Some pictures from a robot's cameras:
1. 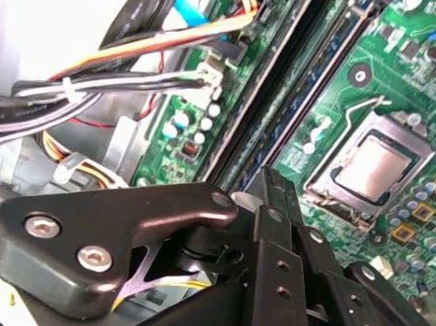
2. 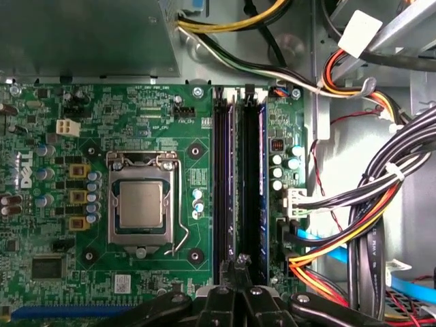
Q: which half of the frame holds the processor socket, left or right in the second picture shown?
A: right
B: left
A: B
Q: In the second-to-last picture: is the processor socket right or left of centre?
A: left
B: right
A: B
